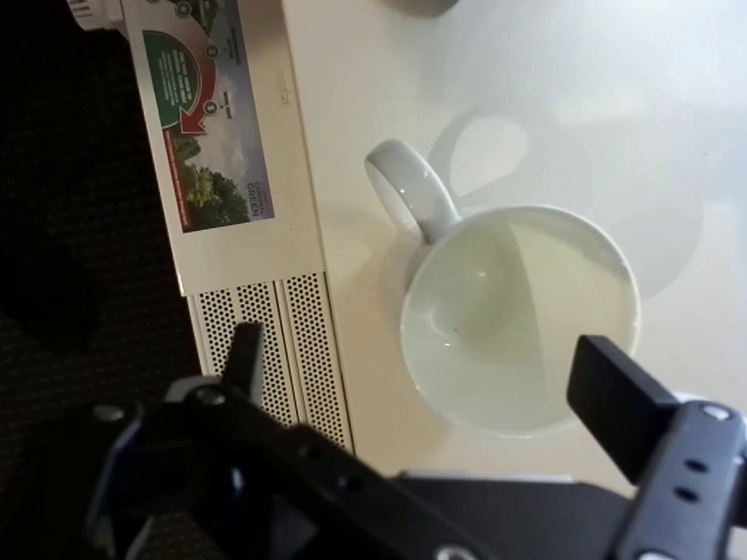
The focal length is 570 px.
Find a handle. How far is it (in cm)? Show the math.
Pixel: (411, 191)
Endpoints: (379, 145), (441, 237)
Apparent size = sqrt((441 - 379)^2 + (237 - 145)^2) = 111 px
Physical size ≈ 4.3 cm
Distance from the camera = focal length * physical size / apparent size = 570 * 4.3 / 111 = 22.1 cm
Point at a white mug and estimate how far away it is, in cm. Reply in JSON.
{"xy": [522, 285], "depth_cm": 29.2}
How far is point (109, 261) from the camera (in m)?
1.091
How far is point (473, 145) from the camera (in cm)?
30.0
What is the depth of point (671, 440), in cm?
9.8
